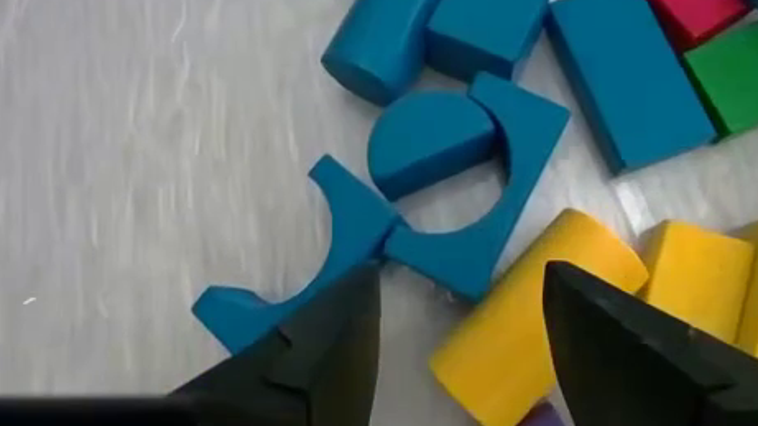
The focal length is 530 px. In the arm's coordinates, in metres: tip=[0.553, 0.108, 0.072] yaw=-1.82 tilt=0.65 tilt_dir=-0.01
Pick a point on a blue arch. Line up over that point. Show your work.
Blue arch: pixel (351, 236)
Spot straight below the gripper: (473, 295)
Offset right in the picture ≈ -0.033 m
Offset up in the picture ≈ 0.017 m
Picture right, in the arm's axes = (cos(yaw), sin(yaw)) = (cos(-1.82), sin(-1.82)) = (-0.247, -0.969)
Picture up, in the arm's axes = (-sin(yaw), cos(yaw)) = (0.969, -0.247)
Move = offset right · picture right + offset up · picture up = -0.033 · (-0.247, -0.969) + 0.017 · (0.969, -0.247) = (0.025, 0.028) m
Goal = tip + move = (0.553, 0.108) + (0.025, 0.028) = (0.578, 0.136) m
Distance to move = √(0.025² + 0.028²) = 0.038 m
Lined up before the move (within 0.02 m)? 0.038 ≥ 0.02, so no
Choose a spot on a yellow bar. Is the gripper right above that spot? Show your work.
Yellow bar: pixel (518, 328)
Spot straight below the gripper: (473, 295)
Offset right in the picture ≈ 0.011 m
Offset up in the picture ≈ -0.008 m
Picture right, in the arm's axes = (cos(yaw), sin(yaw)) = (cos(-1.82), sin(-1.82)) = (-0.247, -0.969)
Picture up, in the arm's axes = (-sin(yaw), cos(yaw)) = (0.969, -0.247)
Move = offset right · picture right + offset up · picture up = 0.011 · (-0.247, -0.969) + (-0.008) · (0.969, -0.247) = (-0.010, -0.009) m
Goal = tip + move = (0.553, 0.108) + (-0.010, -0.009) = (0.543, 0.099) m
Distance to move = √((-0.010)² + (-0.009)²) = 0.013 m
Lined up (within 0.02 m)? 0.013 < 0.02, so yes
